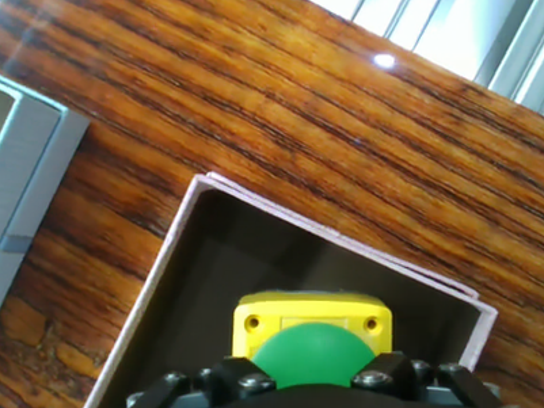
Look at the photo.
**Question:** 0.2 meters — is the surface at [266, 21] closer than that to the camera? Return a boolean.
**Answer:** False

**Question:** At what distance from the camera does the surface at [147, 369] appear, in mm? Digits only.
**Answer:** 427

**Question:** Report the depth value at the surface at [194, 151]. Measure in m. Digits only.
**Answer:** 0.432

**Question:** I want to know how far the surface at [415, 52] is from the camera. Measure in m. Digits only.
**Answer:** 0.418

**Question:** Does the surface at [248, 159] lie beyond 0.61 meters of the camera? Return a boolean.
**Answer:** False

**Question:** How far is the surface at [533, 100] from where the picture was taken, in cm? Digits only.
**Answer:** 41.4

